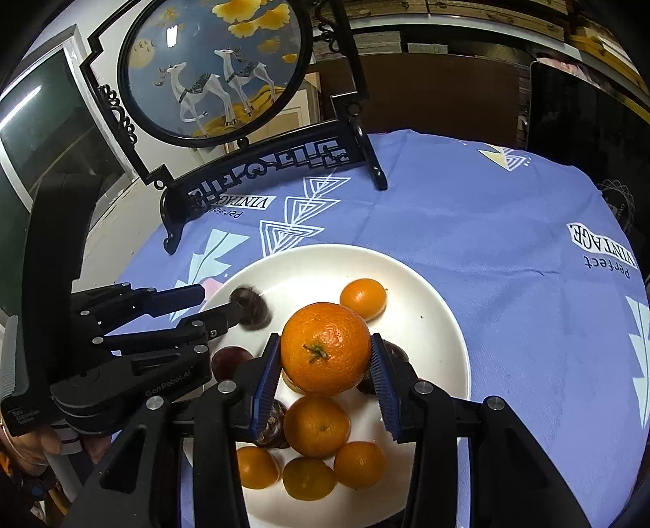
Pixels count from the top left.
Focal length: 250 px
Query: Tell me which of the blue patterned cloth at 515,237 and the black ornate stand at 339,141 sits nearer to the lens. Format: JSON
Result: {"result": "blue patterned cloth"}
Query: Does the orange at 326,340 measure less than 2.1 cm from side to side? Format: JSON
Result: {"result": false}
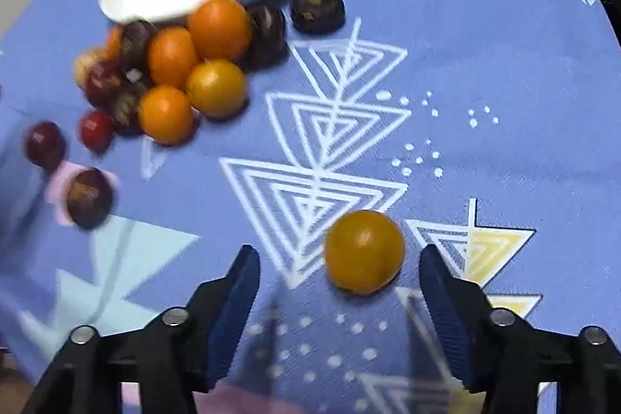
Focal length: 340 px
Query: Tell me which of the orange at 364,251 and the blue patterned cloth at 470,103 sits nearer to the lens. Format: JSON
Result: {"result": "orange"}
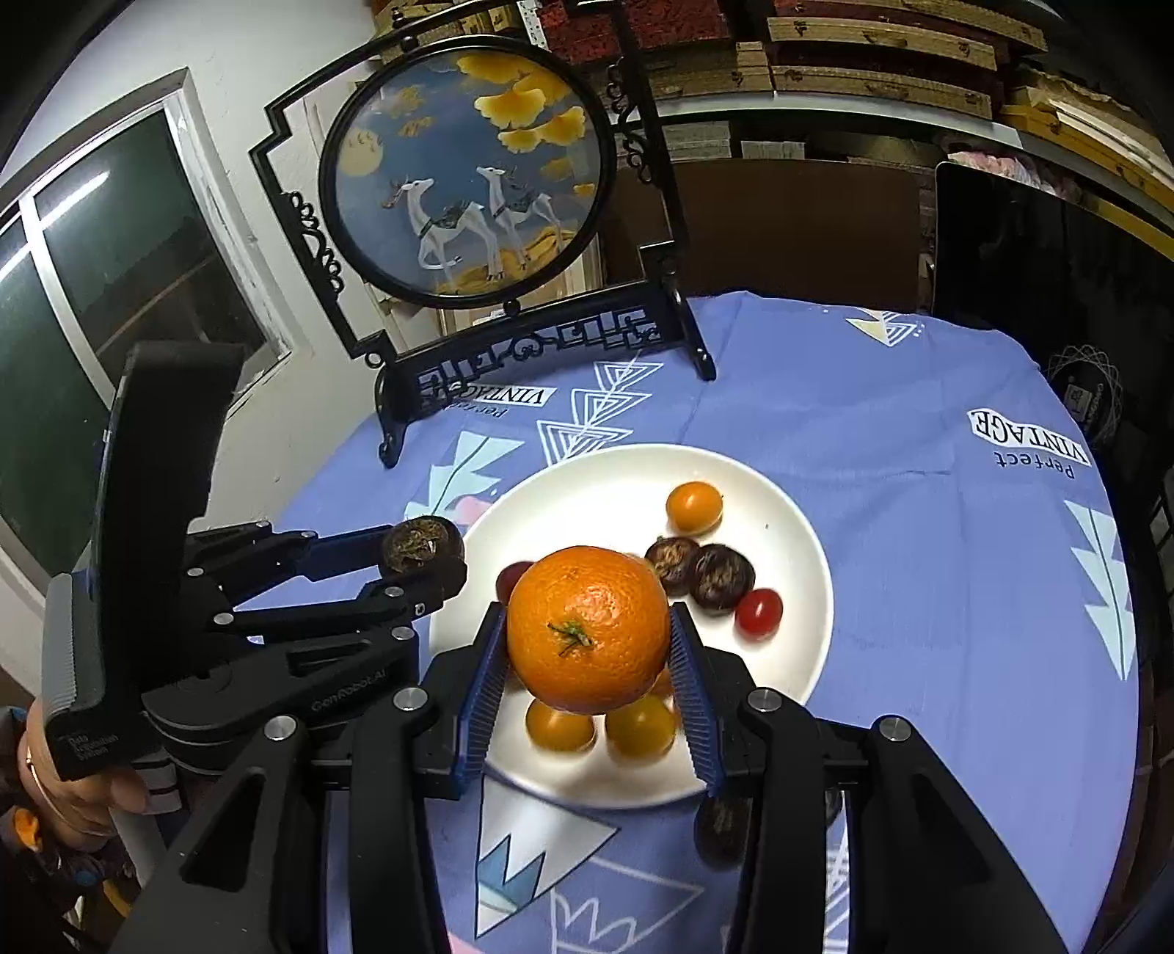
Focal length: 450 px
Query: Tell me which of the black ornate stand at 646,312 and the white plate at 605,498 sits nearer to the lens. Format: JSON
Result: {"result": "white plate"}
